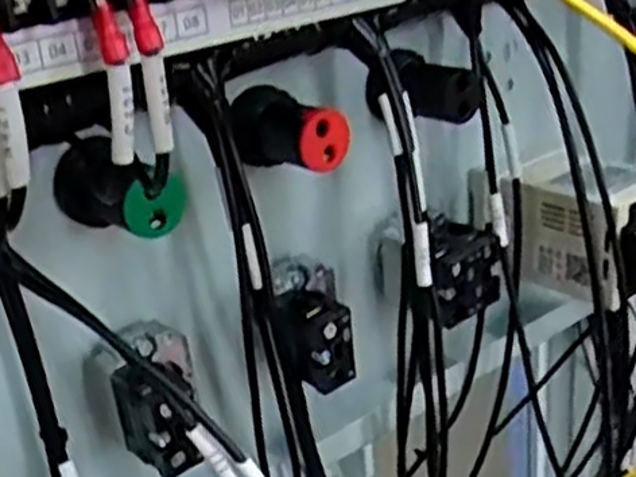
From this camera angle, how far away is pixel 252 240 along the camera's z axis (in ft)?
0.922

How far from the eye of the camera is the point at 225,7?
20.8 cm

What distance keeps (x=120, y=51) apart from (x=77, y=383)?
0.149 m

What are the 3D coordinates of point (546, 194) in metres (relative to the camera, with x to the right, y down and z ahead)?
(0.094, -0.018, 0.380)

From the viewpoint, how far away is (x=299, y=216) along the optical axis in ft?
1.139

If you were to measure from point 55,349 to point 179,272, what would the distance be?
0.050 metres

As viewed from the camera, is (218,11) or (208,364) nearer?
(218,11)

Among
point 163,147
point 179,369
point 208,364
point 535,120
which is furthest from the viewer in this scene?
point 535,120

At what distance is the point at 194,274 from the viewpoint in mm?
317

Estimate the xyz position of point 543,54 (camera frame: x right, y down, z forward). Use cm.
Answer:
(8.6, -7.0, 35.0)

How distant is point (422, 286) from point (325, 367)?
44 mm

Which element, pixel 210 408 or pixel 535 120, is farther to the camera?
pixel 535 120

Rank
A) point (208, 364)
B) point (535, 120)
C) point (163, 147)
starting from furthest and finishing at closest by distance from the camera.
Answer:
point (535, 120) → point (208, 364) → point (163, 147)

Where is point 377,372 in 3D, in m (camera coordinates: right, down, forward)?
(0.025, 0.056, 0.379)

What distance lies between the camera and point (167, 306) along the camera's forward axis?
0.312 m

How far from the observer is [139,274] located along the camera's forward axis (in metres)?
0.301

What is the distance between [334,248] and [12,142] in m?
0.202

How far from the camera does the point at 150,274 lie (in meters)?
0.305

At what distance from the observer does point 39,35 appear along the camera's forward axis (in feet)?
0.595

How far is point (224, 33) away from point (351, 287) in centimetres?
17.8

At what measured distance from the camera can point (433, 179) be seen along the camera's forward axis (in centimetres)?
38.8

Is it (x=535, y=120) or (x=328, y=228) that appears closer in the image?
(x=328, y=228)
